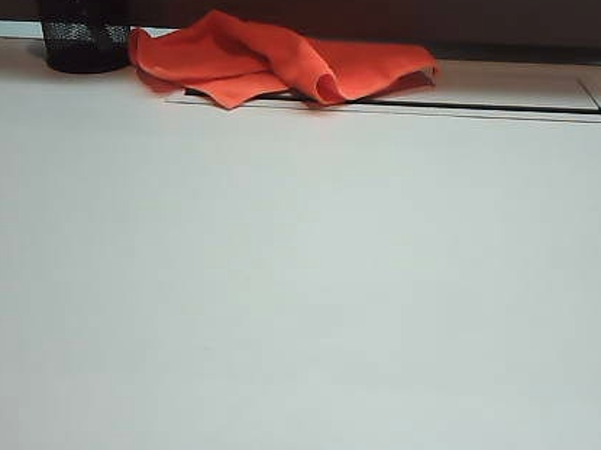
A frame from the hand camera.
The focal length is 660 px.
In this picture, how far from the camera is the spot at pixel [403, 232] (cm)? 40.6cm
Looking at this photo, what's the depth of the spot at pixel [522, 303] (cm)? 34.7cm
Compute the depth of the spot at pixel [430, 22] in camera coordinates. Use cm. 66.1cm
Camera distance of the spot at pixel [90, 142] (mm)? 511mm
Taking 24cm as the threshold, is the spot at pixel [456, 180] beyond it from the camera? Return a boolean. true
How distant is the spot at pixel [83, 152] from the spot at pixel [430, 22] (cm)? 36.7cm
